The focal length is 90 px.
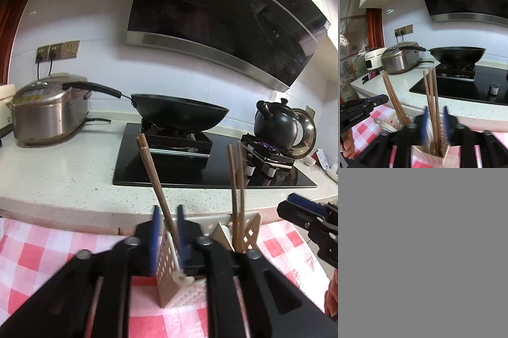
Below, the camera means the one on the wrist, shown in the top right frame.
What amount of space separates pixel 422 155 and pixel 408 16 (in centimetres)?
105.3

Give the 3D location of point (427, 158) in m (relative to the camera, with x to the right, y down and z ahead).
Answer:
(0.002, 0.186, 0.168)

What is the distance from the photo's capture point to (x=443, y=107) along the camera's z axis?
0.273 metres

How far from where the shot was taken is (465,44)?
2.090ft

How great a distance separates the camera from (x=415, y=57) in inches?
26.92

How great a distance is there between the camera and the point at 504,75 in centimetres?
39.3

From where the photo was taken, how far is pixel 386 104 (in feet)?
1.477

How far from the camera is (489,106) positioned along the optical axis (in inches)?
9.14

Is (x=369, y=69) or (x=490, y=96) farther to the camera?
(x=369, y=69)

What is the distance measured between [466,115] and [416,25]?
34.58 inches

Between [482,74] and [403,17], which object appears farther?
[403,17]

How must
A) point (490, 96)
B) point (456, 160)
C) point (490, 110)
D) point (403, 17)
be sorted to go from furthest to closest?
point (403, 17) > point (490, 96) > point (490, 110) > point (456, 160)

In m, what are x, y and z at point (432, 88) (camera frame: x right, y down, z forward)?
(0.017, 0.008, 0.184)

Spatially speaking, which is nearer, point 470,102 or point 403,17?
point 470,102

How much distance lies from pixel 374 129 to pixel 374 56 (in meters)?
0.685

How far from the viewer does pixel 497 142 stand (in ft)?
0.146

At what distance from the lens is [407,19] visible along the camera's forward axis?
757mm

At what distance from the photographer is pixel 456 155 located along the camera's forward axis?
7.71 inches

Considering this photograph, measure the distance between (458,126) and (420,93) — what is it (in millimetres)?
287

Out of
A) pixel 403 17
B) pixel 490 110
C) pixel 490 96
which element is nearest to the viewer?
pixel 490 110

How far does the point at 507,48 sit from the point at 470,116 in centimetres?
71.7

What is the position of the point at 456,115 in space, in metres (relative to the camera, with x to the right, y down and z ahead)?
(0.091, 0.090, 0.235)

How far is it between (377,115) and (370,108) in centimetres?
33.4
